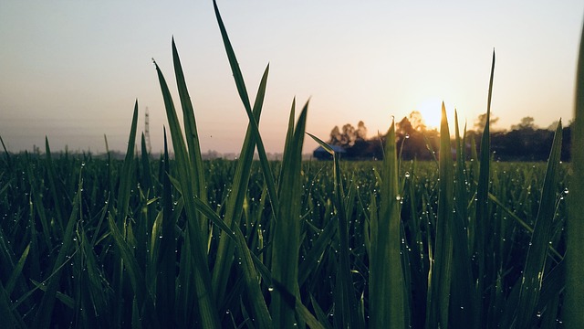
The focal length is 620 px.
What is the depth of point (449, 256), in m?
0.410
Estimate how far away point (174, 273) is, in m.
0.422
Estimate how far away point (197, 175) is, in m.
0.416
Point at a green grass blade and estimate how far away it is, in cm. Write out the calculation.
Location: (484, 200)
Opposite edges: (478, 321), (493, 52)
Size in the image = sqrt((493 - 478)**2 + (321 - 52)**2) = 269 px
Real size ~ 18.0 cm
Distance from the camera = focal length * real size / size in the image = 620 * 18.0 / 269 = 41.5 cm
